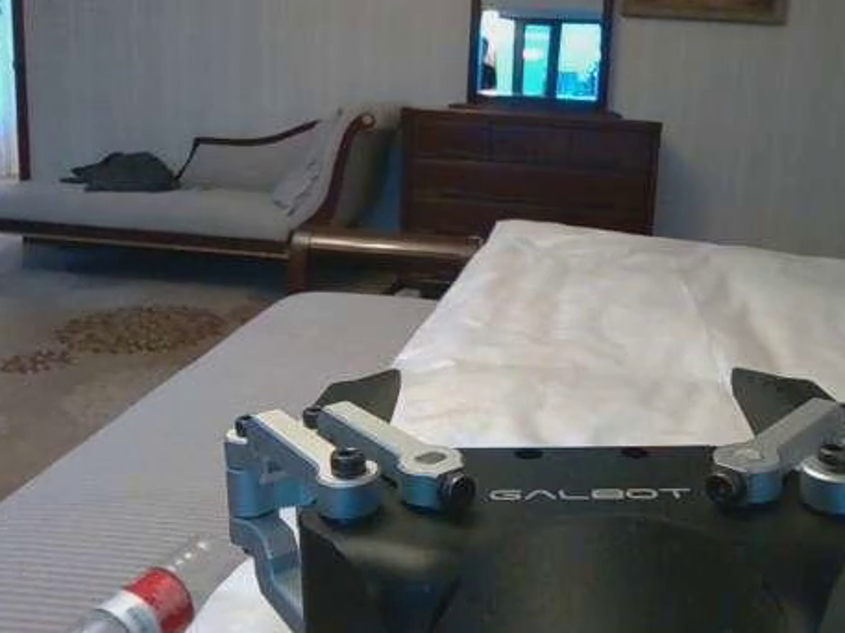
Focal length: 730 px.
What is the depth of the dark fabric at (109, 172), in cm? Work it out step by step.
Physical size ≈ 48.3 cm
Endpoints: (73, 172), (171, 172)
Size in pixels = 171 - 73 = 98 px
Distance from the camera = focal length · physical size / size in pixels = 730 · 48.3 / 98 = 359.8 cm
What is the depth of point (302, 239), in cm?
185.5
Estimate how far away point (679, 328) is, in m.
1.059
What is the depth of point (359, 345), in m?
1.442
